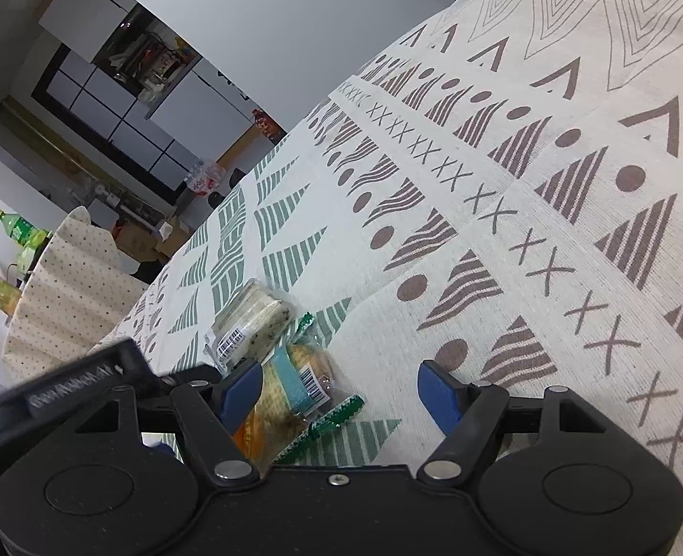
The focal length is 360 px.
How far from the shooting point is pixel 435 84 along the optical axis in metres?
0.273

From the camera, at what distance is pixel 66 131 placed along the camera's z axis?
236.2cm

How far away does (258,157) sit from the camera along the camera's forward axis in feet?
6.865

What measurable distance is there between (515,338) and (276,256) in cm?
22.1

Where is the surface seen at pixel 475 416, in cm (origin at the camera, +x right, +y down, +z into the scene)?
(3.2, 3.3, 7.6)

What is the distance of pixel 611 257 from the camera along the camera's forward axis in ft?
0.380

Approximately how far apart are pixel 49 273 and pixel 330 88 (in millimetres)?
1180

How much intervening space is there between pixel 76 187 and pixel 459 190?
135.98 inches

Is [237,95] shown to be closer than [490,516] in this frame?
No

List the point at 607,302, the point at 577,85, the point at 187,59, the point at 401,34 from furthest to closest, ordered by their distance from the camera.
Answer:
the point at 187,59 → the point at 401,34 → the point at 577,85 → the point at 607,302

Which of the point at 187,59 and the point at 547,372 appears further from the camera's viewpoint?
the point at 187,59

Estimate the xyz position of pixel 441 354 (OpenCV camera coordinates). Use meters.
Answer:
(0.045, 0.034, 0.154)

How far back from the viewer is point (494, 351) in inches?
5.36

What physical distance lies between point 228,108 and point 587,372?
2.676 m

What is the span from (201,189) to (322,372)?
8.260ft

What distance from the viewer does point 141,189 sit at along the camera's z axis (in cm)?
294.4

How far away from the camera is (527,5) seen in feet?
0.709

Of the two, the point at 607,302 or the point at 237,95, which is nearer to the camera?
the point at 607,302

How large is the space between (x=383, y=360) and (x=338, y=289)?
0.067 meters

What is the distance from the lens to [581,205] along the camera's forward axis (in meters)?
0.136

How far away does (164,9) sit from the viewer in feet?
2.962

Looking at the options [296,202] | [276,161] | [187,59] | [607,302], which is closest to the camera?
[607,302]

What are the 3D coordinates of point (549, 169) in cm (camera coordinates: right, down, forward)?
(10.9, -5.7, 15.8)
